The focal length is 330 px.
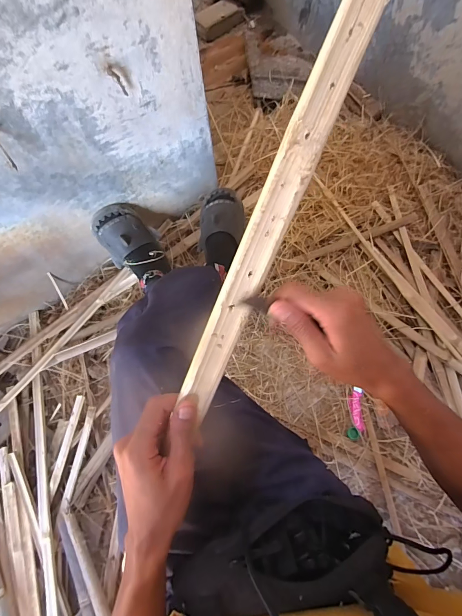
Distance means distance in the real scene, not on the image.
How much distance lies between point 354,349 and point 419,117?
115.4cm

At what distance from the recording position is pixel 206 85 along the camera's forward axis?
52.58 inches

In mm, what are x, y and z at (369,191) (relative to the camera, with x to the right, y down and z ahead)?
(435, -367, 1028)

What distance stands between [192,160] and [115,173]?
0.718 ft

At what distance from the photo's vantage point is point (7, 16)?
476mm

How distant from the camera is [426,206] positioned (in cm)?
101.1

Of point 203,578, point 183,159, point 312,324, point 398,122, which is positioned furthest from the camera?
point 398,122

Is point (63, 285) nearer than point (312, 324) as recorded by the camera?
No

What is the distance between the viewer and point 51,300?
3.458 ft

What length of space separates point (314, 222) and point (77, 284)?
2.552 feet

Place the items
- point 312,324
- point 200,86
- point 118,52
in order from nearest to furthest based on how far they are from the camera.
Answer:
point 312,324 < point 118,52 < point 200,86

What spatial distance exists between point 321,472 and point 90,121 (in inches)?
31.58

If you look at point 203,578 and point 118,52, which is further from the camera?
point 118,52

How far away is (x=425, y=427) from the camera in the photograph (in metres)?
0.339

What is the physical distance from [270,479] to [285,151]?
1.537 ft

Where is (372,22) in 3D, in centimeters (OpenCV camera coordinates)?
(10.1, -20.4, 23.3)

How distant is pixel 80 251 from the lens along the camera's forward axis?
96.7cm

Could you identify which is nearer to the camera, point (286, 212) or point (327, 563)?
point (286, 212)

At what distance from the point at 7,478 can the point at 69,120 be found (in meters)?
0.899

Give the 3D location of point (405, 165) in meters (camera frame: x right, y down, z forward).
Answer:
(0.568, -0.463, 1.064)

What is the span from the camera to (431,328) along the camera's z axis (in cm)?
90.0

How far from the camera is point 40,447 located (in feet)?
2.943

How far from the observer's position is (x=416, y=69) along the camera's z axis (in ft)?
3.324
